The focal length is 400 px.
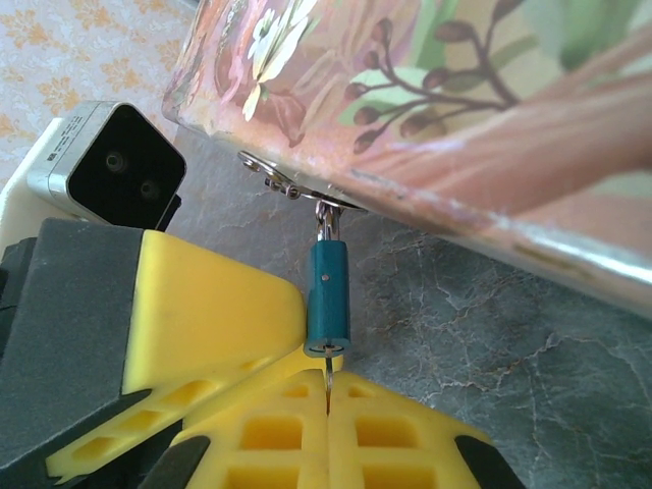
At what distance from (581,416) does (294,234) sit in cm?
16.4

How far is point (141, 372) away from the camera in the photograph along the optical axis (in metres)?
0.073

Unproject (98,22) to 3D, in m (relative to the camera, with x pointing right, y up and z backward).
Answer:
(-0.356, 0.335, -0.606)

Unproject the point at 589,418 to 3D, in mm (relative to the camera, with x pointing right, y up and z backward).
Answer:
(62, -42, -94)

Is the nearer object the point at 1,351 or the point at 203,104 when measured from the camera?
the point at 1,351

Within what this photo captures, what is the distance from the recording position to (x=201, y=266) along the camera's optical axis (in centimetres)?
8.7

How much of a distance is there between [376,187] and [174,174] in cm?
13.4

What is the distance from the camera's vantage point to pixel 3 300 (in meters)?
0.095

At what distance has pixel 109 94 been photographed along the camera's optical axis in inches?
24.08

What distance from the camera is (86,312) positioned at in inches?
3.17

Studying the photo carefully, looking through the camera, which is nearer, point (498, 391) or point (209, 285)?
point (209, 285)

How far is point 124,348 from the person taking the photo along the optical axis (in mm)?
75

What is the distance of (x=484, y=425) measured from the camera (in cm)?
11.3

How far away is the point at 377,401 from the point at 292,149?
0.051m

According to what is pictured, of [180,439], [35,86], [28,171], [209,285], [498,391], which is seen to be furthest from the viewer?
[35,86]

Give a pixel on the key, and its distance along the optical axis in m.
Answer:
(328, 376), 0.087 m

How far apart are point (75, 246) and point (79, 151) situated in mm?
67

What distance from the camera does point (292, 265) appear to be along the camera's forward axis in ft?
0.732
